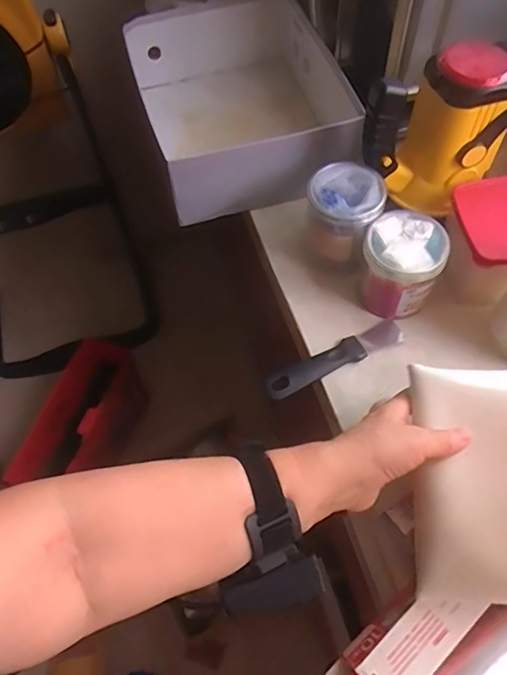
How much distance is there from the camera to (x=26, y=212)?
1.19 meters

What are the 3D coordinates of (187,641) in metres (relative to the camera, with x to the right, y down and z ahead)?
(-0.123, 0.569, 0.986)

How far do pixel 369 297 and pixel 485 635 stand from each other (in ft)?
1.09

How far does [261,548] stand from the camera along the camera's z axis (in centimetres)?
33.3

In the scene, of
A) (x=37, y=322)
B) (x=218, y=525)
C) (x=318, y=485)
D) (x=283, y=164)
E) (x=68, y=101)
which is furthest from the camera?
(x=37, y=322)

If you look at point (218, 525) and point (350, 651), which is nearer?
point (218, 525)

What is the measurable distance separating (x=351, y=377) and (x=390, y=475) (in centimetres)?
19.8

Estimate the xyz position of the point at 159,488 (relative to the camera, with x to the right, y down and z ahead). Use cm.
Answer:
(-5.5, 8.9, 31.1)

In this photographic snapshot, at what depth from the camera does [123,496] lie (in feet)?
0.99

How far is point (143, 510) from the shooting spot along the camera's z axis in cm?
30.2

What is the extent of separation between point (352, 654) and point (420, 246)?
0.38 meters

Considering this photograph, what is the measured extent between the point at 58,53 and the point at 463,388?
88.9cm

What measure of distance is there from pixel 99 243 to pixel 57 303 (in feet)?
0.99

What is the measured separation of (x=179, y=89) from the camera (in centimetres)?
82.2

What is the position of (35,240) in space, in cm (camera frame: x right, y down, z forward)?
(-55.3, -24.6, 133.6)

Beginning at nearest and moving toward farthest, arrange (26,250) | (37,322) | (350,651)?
(350,651) < (26,250) < (37,322)

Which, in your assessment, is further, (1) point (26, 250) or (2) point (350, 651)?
(1) point (26, 250)

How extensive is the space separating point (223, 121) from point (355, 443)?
57.2 centimetres

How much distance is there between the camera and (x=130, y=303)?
1684mm

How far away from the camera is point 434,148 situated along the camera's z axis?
1.865ft

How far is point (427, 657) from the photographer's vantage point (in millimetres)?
398

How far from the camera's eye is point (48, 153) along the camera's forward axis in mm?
1107
